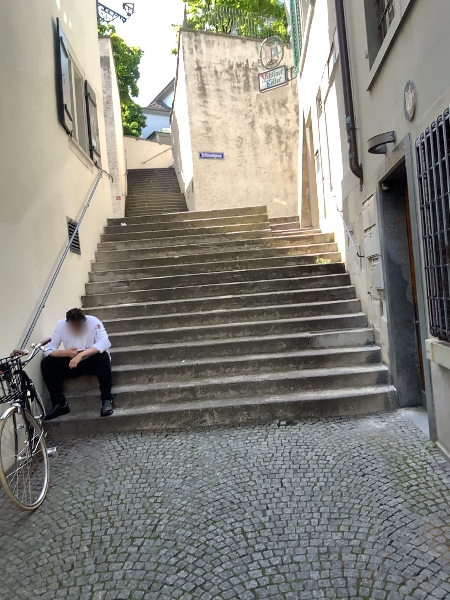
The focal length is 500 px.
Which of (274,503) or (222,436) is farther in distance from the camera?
(222,436)

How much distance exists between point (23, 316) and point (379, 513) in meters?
3.51

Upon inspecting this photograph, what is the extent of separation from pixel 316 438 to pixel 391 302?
62.0 inches

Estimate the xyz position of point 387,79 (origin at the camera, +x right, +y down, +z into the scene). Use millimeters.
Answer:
(1295, -1760, 4027)

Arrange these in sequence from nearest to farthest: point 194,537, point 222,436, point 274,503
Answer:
1. point 194,537
2. point 274,503
3. point 222,436

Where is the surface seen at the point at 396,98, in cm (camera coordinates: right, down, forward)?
(129, -152, 380)

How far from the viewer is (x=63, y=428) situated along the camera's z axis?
186 inches

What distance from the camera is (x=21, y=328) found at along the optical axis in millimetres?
4672

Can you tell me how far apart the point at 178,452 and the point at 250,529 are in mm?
1339

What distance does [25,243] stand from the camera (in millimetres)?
4797

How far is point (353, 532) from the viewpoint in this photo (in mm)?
2725

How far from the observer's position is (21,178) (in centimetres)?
477

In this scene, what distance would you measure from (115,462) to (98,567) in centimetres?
137

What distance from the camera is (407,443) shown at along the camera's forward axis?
381 cm

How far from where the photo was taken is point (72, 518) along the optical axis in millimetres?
3141

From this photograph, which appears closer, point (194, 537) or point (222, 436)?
point (194, 537)

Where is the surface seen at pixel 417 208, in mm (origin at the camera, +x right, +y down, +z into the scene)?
(1254, -588, 3279)

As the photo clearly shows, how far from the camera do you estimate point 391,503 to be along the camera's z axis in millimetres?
2959

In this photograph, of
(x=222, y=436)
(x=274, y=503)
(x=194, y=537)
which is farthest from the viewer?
(x=222, y=436)

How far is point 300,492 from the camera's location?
10.6ft

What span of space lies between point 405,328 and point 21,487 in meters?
3.51

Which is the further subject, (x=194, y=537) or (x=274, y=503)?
(x=274, y=503)

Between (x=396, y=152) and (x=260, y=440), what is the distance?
8.42ft
